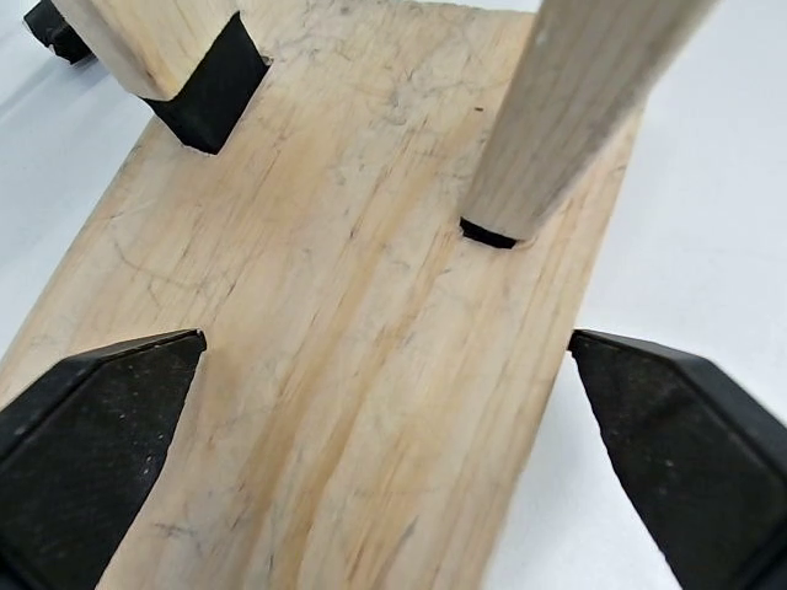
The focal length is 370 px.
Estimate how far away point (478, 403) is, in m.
0.087
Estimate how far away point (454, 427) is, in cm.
8.6
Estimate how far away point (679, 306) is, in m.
0.105
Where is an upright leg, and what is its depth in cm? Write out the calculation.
Position in the image: (578, 111)
Opposite edges: (520, 61), (618, 130)
Apparent span = sqrt((618 - 520)^2 + (130 - 61)^2) = 120 px
Real span: about 2.0 cm
Distance = focal length * real span / apparent span = 370 * 2.0 / 120 = 6.2 cm
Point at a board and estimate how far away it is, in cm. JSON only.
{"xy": [346, 346], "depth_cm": 9.6}
